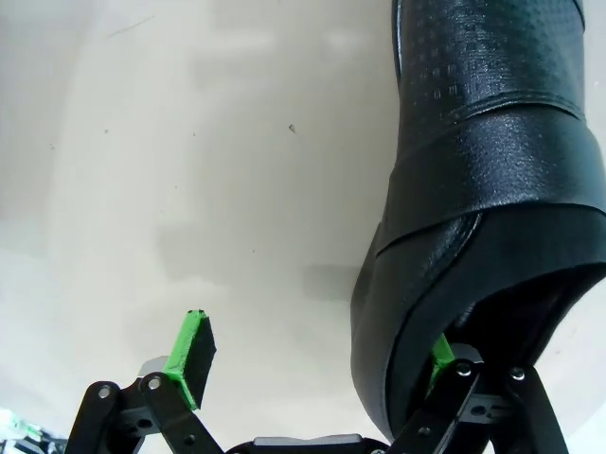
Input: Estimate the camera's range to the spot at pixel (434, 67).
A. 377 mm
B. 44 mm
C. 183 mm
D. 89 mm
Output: D
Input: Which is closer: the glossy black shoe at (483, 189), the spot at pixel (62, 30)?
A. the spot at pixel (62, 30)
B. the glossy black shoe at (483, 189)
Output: B
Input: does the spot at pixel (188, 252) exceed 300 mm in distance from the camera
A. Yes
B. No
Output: B
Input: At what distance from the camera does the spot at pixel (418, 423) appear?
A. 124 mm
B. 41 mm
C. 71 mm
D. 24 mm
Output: C
